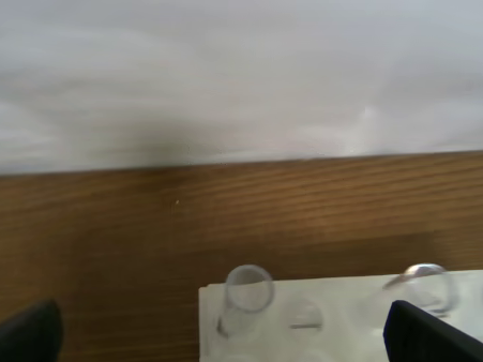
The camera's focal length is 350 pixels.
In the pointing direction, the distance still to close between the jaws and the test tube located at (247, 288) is 0.050 m.
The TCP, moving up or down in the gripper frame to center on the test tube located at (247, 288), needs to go 0.032 m down.
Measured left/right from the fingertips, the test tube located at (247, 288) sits 0.009 m right.
